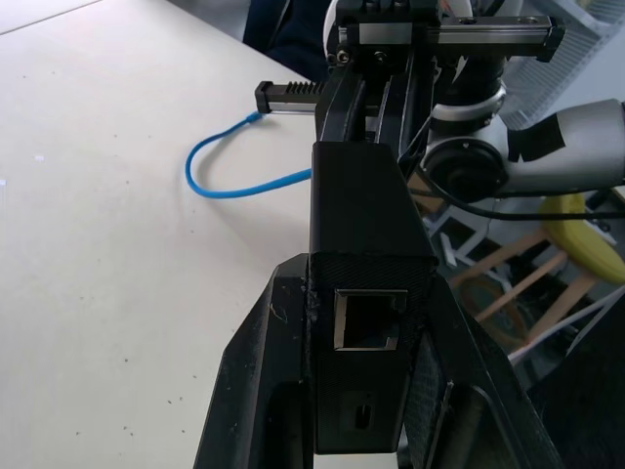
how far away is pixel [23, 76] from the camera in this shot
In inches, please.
12.9 inches.
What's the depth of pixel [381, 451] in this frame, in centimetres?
8.7 centimetres.
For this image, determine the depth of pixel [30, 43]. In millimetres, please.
366 millimetres.
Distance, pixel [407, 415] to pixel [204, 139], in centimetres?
36.0 centimetres.
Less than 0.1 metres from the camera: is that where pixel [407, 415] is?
Yes.
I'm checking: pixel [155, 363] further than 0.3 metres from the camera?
No.
